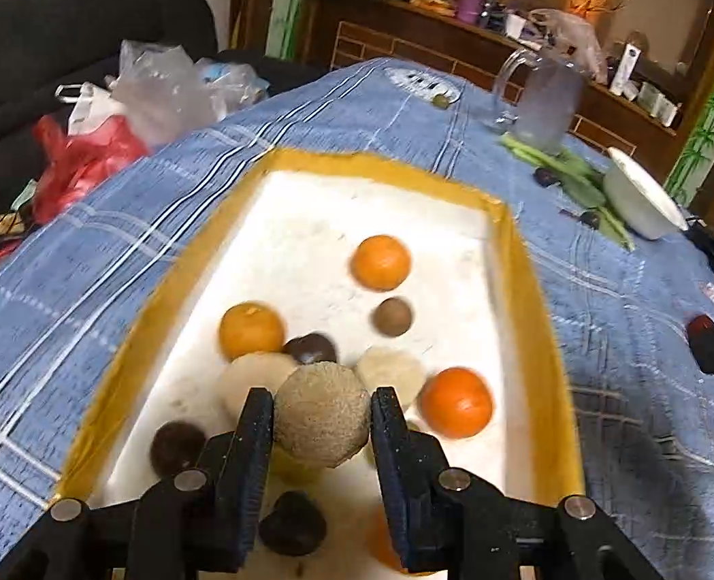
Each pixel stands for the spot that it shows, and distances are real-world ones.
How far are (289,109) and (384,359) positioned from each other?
0.313 metres

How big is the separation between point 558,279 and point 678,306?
194mm

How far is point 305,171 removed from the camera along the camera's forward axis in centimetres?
30.2

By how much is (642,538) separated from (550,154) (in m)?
0.481

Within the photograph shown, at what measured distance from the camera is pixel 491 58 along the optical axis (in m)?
1.001

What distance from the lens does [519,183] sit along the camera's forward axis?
44.1cm

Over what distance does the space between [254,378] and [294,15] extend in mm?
1530

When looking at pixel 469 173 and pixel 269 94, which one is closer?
pixel 469 173

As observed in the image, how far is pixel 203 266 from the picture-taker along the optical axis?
0.214 m

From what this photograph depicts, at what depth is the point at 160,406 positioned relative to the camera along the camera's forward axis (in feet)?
0.554

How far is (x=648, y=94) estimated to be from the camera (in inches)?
35.72

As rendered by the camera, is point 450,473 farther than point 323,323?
No

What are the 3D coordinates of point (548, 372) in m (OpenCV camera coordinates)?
(0.098, 0.041, 0.195)

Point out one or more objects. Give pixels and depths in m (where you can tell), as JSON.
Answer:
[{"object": "rough tan round fruit", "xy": [322, 422], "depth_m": 0.107}, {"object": "white bowl", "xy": [645, 197], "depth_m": 0.398}, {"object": "glass jug", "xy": [546, 107]}]

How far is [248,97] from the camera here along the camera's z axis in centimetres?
90.2

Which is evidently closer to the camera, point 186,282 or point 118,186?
point 186,282

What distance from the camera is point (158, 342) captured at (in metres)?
0.176

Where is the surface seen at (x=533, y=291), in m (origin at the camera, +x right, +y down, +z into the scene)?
(0.106, 0.001, 0.236)
